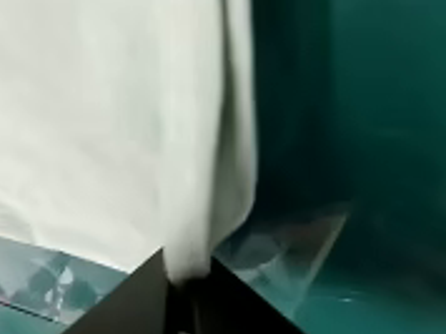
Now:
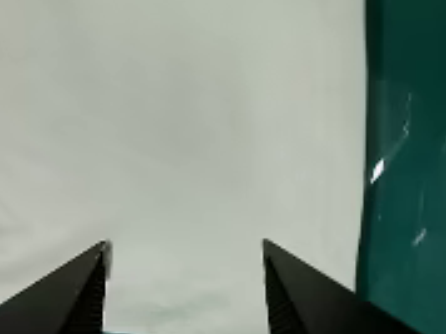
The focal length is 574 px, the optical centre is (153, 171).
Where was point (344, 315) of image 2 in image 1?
on the gripper
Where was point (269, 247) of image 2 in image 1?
on the gripper
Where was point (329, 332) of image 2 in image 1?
on the gripper
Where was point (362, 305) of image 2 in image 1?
on the gripper
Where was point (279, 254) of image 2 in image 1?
on the gripper
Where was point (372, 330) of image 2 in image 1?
on the gripper
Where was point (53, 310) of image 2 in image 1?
on the gripper
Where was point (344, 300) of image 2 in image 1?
on the gripper
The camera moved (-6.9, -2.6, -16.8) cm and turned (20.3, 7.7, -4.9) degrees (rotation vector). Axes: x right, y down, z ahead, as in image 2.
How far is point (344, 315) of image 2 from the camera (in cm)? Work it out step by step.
Match in image 1: it moves with the camera, so can't triangulate
Depth by eye: about 11.4 cm
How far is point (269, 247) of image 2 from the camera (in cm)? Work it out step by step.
Match in image 1: it moves with the camera, so can't triangulate
Depth by eye: about 15.8 cm
